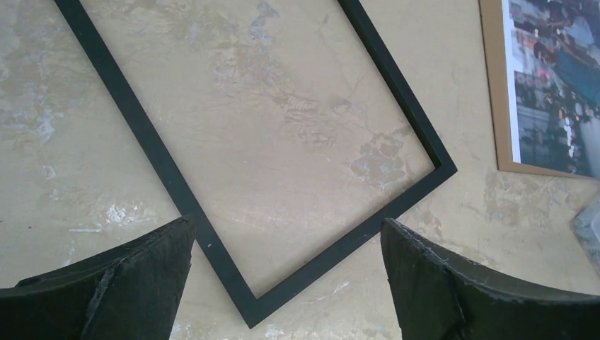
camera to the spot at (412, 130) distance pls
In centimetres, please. 43.2 cm
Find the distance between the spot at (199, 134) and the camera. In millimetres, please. 338 mm
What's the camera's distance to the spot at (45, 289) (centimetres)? 6.2 cm
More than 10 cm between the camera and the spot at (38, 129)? yes
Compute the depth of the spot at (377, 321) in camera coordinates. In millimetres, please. 367 mm
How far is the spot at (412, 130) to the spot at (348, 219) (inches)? 6.4 in
